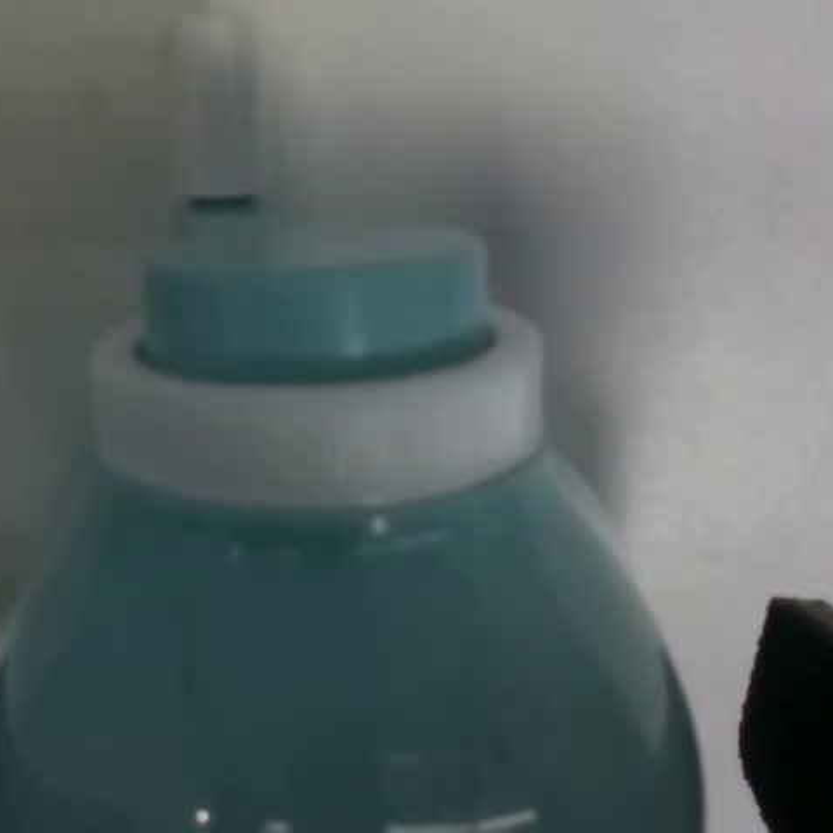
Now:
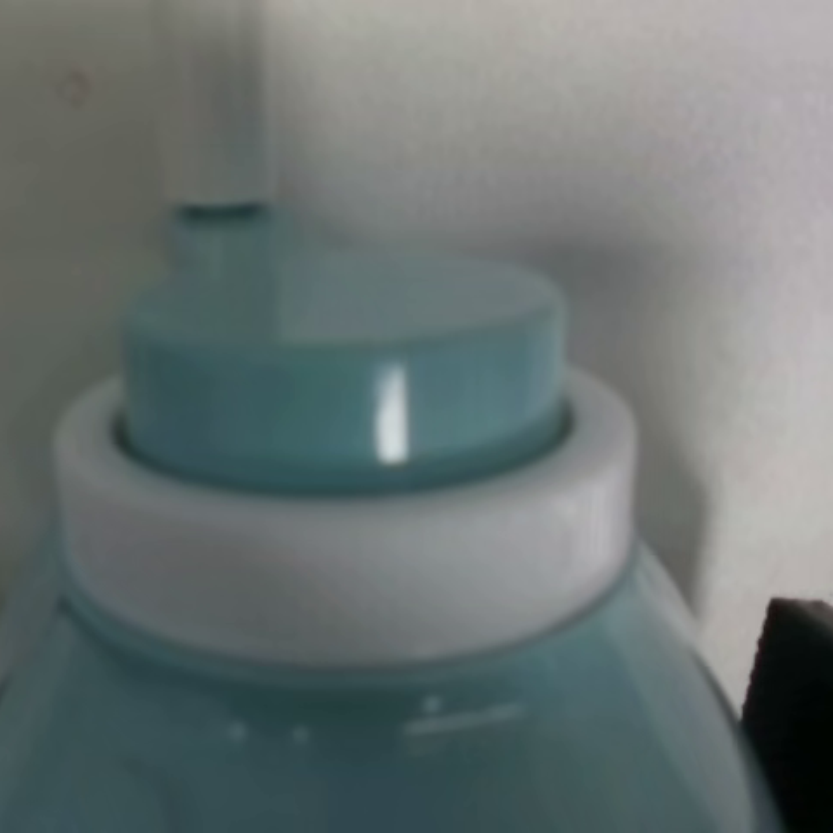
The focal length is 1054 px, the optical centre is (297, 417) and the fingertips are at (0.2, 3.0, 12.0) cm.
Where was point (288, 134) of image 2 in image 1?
[278, 145]
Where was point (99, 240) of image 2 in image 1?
[120, 238]
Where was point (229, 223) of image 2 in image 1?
[229, 210]
